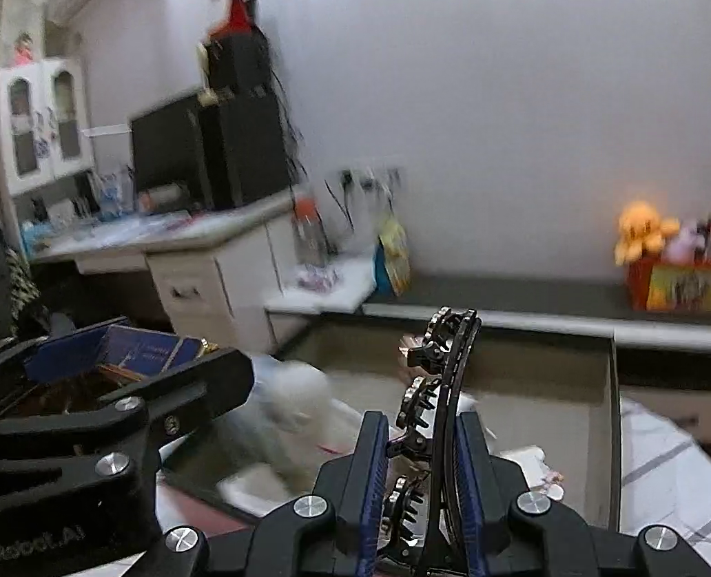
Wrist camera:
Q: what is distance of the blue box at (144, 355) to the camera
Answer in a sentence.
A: I'd say 16.9 cm.
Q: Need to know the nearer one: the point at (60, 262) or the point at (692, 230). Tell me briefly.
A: The point at (692, 230).
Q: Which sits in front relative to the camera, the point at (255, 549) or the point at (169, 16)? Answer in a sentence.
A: Pretty sure it's the point at (255, 549).
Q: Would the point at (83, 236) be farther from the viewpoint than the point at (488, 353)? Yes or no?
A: yes
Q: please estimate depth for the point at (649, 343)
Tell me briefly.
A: About 83.7 cm.
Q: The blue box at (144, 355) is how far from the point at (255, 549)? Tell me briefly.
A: About 12.8 cm apart.
